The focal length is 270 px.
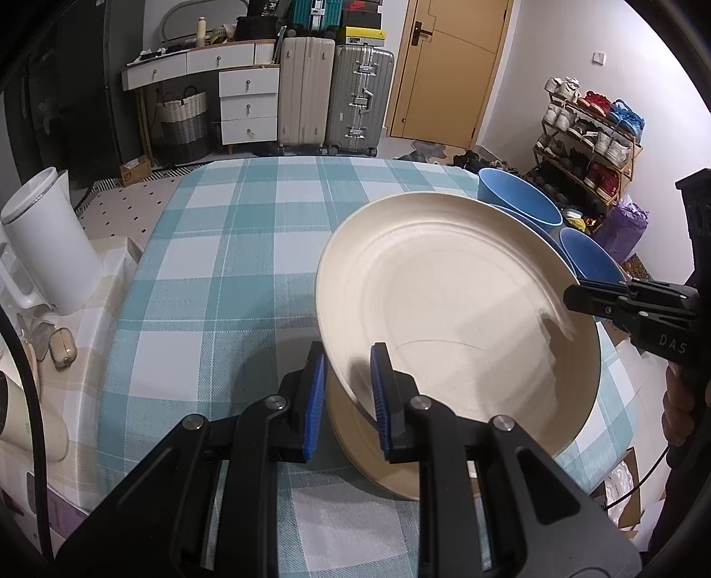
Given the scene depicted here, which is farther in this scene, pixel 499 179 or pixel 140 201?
pixel 140 201

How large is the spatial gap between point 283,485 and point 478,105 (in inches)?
105.63

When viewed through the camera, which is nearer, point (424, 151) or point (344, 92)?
point (344, 92)

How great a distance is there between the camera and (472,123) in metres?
2.007

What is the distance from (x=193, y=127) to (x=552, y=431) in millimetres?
1813

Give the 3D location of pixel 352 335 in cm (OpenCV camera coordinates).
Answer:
(0.2, 3.1, 14.5)

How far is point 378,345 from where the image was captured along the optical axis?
0.117m

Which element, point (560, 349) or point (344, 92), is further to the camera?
point (344, 92)

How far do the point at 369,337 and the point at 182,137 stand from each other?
5.595 ft

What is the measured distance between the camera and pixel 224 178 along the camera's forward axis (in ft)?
1.425

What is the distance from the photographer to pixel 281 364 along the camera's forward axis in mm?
225

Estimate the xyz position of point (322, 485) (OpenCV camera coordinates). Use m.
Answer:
(-0.019, 0.154, 0.159)

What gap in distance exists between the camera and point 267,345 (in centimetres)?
23.7

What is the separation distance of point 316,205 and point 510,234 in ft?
0.930

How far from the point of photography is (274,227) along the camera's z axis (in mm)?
353

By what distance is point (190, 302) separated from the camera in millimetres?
254

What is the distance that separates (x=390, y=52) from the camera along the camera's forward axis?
114.3 cm

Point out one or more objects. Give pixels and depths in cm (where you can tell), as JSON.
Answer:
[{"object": "shoe rack", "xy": [587, 147]}, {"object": "large cream plate", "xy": [458, 311], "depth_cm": 16.9}, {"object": "white kettle", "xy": [45, 240]}, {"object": "table", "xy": [231, 267], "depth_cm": 29.5}]
